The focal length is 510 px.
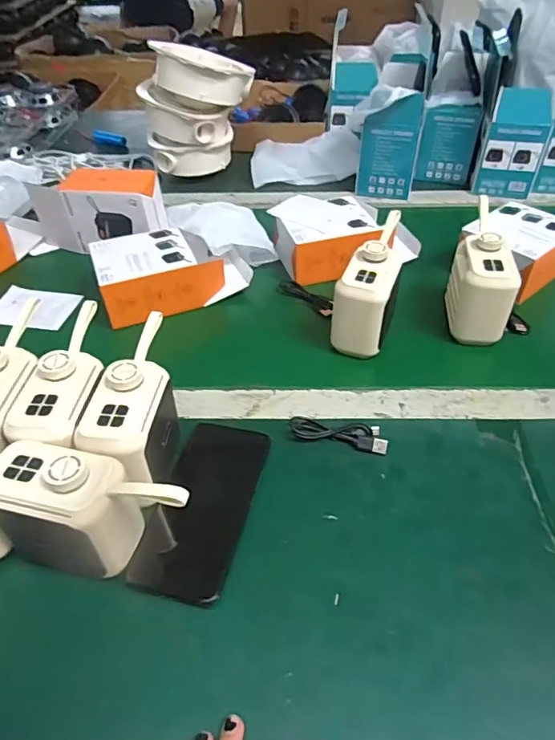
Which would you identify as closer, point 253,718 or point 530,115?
point 253,718

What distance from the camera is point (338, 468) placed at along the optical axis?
43.8 cm

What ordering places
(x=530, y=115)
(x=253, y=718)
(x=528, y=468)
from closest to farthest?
(x=253, y=718) < (x=528, y=468) < (x=530, y=115)

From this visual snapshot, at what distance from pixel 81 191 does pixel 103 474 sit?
1.505 feet

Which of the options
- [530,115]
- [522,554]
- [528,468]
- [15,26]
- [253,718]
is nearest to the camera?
[253,718]

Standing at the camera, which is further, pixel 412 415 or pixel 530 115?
pixel 530 115

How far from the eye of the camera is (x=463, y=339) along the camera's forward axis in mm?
557

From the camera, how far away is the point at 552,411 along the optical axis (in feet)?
1.599

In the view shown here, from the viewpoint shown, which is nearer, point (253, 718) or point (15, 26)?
point (253, 718)

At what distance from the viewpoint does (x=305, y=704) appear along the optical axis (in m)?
0.312

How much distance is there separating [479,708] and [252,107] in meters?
1.058

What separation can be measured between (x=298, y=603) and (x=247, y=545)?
5.8cm

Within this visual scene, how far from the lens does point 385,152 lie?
2.505ft

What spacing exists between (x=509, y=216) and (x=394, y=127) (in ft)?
0.727

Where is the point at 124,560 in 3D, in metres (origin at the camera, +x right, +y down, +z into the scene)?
(-0.113, 0.141, 0.375)

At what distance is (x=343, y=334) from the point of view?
1.756 feet

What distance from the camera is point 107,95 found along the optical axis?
1.529 metres

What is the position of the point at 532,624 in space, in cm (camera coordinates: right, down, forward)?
(16.9, 16.9, 33.6)

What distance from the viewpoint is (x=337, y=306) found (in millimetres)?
522

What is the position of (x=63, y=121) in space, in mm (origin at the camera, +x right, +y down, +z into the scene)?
(-455, -528, 1081)

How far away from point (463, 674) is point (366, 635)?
0.061 meters

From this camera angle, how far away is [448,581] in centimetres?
35.3

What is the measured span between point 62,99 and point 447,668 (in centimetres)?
120.5
